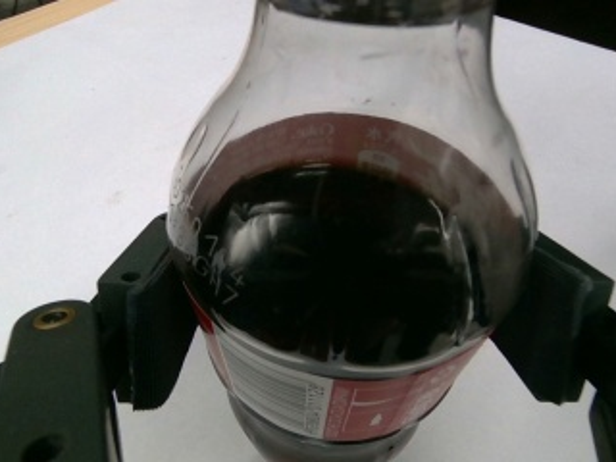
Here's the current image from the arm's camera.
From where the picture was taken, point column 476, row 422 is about 17.7 centimeters away.
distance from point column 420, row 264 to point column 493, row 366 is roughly 15.6 centimeters
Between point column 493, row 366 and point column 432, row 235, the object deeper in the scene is point column 493, row 366.
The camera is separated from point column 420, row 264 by 6.4 centimeters.
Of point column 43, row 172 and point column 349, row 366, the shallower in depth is point column 349, row 366.
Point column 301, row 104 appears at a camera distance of 6.4 centimeters.
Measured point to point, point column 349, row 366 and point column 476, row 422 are 14.3 centimeters apart.
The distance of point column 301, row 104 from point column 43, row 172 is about 25.5 centimeters.
